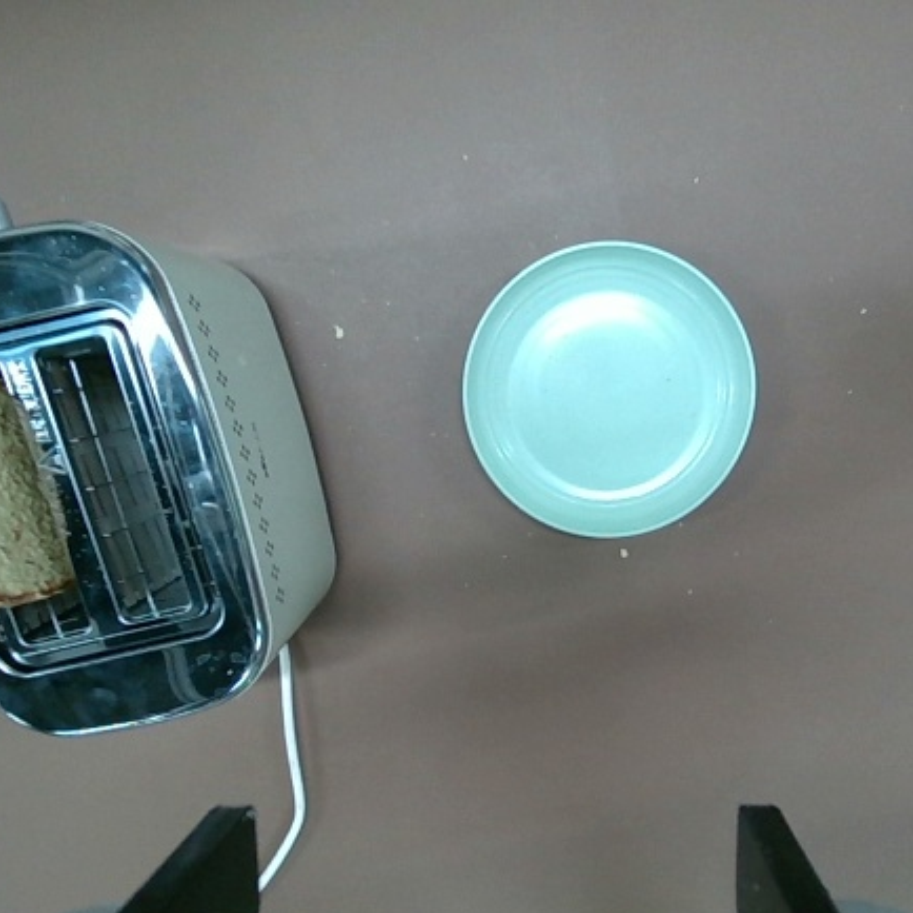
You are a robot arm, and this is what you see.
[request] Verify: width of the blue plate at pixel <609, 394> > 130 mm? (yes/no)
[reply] Yes
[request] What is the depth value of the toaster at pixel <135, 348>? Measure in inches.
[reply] 15.0 in
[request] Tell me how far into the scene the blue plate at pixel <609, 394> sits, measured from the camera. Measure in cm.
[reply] 57.0 cm
